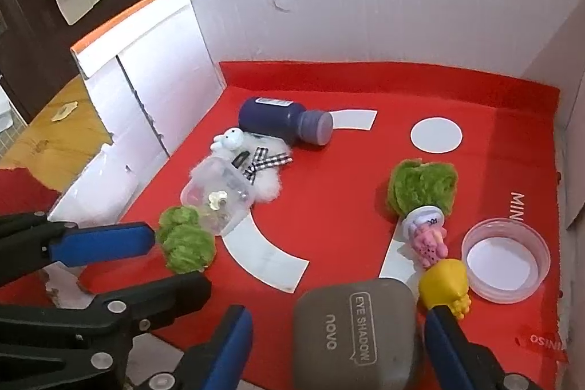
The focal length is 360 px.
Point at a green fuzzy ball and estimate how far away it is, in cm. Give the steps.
Position in the image: (416, 184)
Edges: (388, 185), (454, 194)
Apparent span = √((454 − 388)² + (194 − 185)²) = 67 px
Real span ≈ 3.2 cm
Depth = focal length × real span / apparent span = 360 × 3.2 / 67 = 17.2 cm
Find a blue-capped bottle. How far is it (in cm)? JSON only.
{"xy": [289, 121], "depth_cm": 20.2}
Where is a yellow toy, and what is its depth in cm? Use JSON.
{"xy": [445, 284], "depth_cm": 12.9}
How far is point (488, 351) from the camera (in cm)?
8.9
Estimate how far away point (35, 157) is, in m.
0.319
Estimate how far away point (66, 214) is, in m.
0.165
